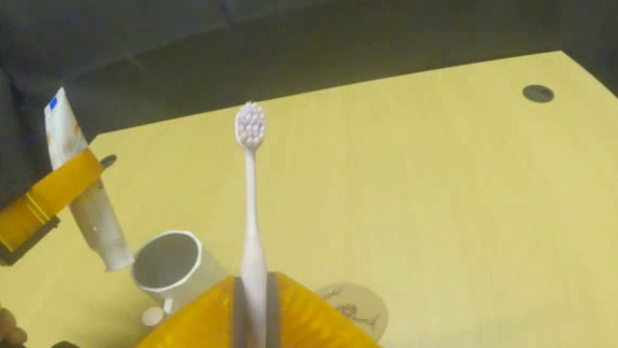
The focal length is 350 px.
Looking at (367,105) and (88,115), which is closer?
(367,105)

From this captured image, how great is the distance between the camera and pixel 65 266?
1.254ft

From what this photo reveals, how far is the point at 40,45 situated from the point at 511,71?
1.152m

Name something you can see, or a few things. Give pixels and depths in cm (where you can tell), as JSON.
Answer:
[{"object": "light wooden table", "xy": [479, 212], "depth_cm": 31.9}, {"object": "white cup", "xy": [167, 266], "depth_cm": 28.5}, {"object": "pale toothbrush", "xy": [250, 212]}, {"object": "toothpaste tube", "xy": [101, 234]}, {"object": "round cork coaster", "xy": [356, 305], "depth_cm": 27.6}]

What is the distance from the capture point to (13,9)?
0.608 meters

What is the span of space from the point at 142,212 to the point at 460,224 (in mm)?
405

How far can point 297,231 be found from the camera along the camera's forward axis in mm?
362

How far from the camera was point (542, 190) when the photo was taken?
1.023 ft

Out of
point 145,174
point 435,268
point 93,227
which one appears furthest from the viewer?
point 145,174

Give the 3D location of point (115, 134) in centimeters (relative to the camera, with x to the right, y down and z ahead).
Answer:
(-45.1, -9.9, 71.7)

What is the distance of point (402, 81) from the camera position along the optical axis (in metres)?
0.575

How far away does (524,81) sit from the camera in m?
0.471

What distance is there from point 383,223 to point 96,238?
0.261 metres

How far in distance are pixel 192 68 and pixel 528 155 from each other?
672 mm

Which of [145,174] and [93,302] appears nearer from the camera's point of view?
[93,302]

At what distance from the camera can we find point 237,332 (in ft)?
0.322

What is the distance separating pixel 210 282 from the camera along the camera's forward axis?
0.828 ft

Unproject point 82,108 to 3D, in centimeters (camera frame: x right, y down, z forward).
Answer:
(-66.0, -20.7, 84.0)
